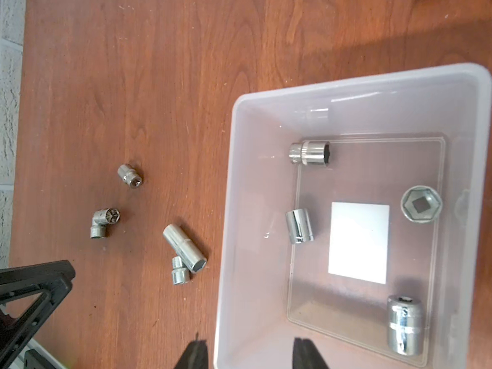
If this scene were split into depth-ordered layers for compositing, would the layer for the white square sit below the layer for the small socket at pixel [127, 172]?
No
Suppose a lens blur is added that grows stronger with distance from the camera. Which of the small socket at pixel [127, 172] or the white square would be less blurred?
The white square
If this photo were mirrored by mistake, on which side of the white square would the longer socket at pixel [194, 260] appear, right or left?
Right
Suppose the white square and the small socket at pixel [127, 172] trade spots. Would the white square then be the one farther right in the image?
No
From the wrist camera's view, on which side of the gripper, right or left, could another object sit while sharing the small socket at pixel [127, 172]'s side?
Left
